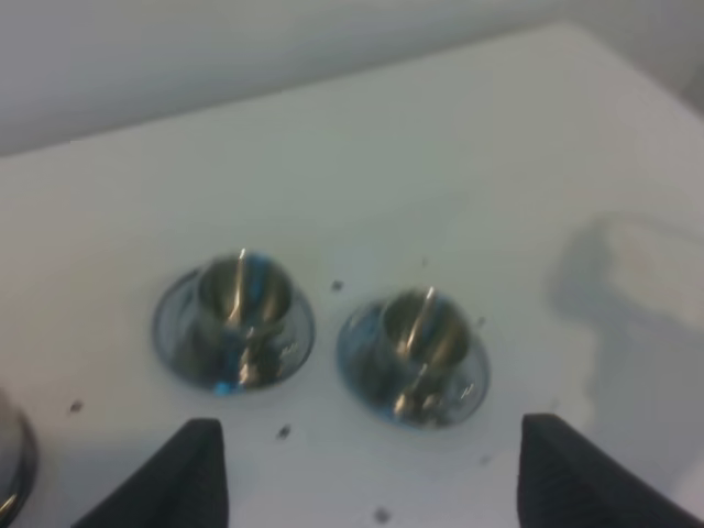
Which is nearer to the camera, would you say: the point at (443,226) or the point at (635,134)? point at (443,226)
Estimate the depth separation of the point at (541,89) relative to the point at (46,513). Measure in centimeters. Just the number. 31.1
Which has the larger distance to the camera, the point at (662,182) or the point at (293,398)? point at (662,182)
